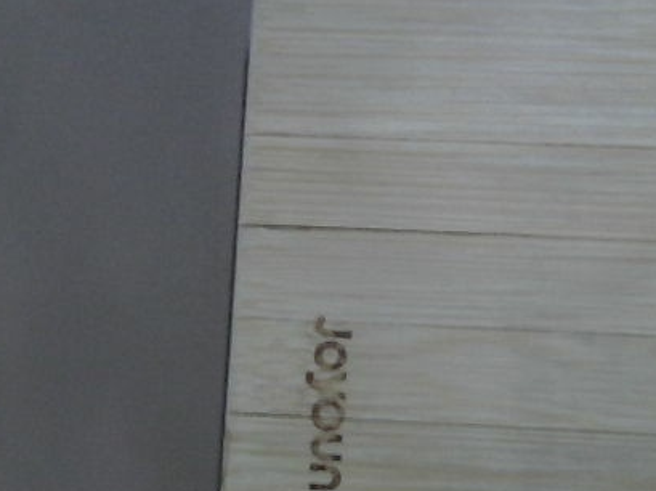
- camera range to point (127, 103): 20.3 cm
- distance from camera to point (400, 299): 18.2 cm
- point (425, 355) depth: 17.9 cm
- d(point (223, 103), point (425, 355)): 8.6 cm
